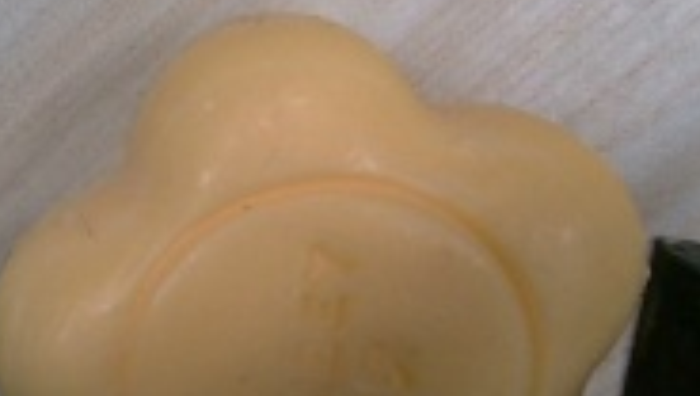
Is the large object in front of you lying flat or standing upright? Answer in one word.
Flat

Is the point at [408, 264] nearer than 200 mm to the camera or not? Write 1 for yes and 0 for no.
1

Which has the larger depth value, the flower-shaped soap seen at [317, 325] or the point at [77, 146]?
the point at [77, 146]

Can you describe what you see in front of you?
A smooth, pale yellow-orange object with rounded lobes fills most of the view, with a curved line and faint markings on its face. It lies on a pale, streaky surface. Part of something dark shows at the right edge.

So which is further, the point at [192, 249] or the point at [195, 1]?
the point at [195, 1]

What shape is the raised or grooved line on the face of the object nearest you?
It is a curved line that looks like part of a circle.

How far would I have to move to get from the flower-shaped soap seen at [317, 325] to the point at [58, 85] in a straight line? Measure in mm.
about 51 mm

